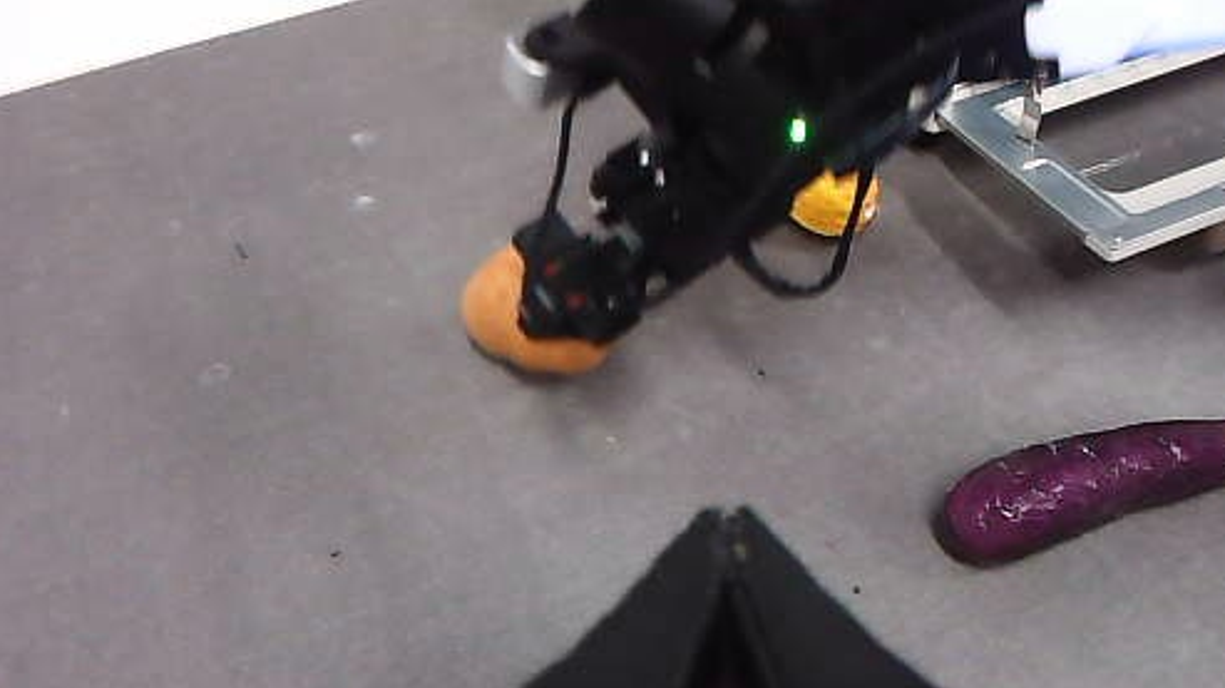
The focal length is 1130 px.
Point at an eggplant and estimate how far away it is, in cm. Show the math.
Position in the image: (1039, 495)
Opposite edges: (1101, 432), (1128, 512)
Size in pixels = √((1128 − 1101)² + (512 − 432)²) = 84 px
True size ≈ 3.5 cm
Depth = focal length × true size ÷ size in pixels = 1130 × 3.5 ÷ 84 = 47.1 cm
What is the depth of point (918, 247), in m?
0.633
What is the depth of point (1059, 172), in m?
0.602
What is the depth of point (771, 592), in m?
0.106
